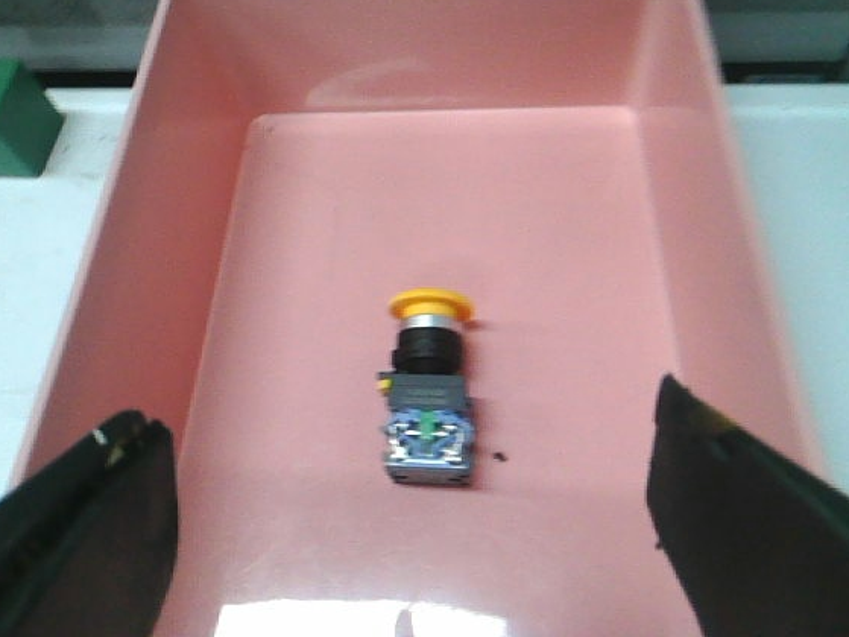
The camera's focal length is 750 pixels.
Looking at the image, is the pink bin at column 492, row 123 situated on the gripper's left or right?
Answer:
Right.
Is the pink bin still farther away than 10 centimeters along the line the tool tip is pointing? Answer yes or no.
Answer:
Yes.
